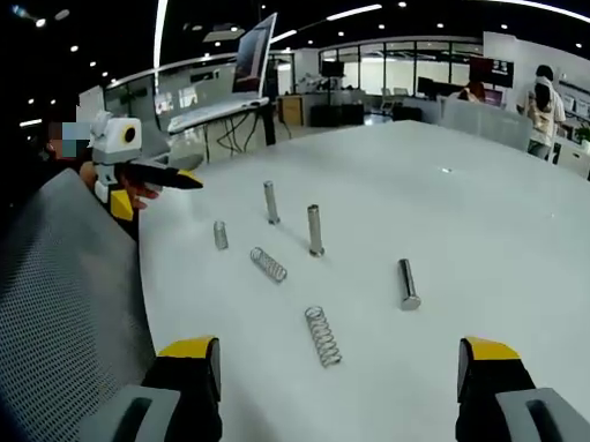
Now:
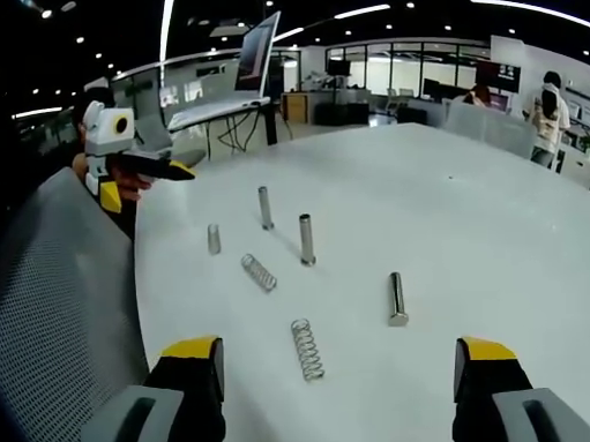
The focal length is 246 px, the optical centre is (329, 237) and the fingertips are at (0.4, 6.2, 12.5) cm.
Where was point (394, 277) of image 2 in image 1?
[403, 263]
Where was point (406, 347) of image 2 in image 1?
[417, 333]
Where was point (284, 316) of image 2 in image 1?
[296, 305]
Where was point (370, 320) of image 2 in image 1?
[381, 306]
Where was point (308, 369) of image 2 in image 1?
[326, 355]
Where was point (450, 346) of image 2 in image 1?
[454, 345]
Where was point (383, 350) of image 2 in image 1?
[395, 336]
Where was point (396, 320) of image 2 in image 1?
[408, 303]
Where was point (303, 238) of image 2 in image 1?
[311, 229]
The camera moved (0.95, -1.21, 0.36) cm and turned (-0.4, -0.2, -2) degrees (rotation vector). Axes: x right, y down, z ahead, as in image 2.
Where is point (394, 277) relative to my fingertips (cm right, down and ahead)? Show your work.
Same point in image 1: (403, 263)
Lens distortion: too large to triangulate
Depth ≈ 23.1 cm
Right of the camera ≈ 6.3 cm
Down from the camera ≈ 3.9 cm
Offset = (right, down, depth) - fingertips = (6.3, 3.9, 23.1) - (0.4, 6.2, 12.5) = (5.9, -2.3, 10.6) cm
Between the fingers? no
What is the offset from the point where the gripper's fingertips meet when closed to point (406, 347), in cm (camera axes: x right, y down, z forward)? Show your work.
Same point in image 1: (417, 333)
Lens distortion: too large to triangulate
Depth ≈ 17.7 cm
Right of the camera ≈ 6.2 cm
Down from the camera ≈ 8.9 cm
Offset = (right, down, depth) - fingertips = (6.2, 8.9, 17.7) - (0.4, 6.2, 12.5) = (5.8, 2.7, 5.2) cm
Between the fingers? no
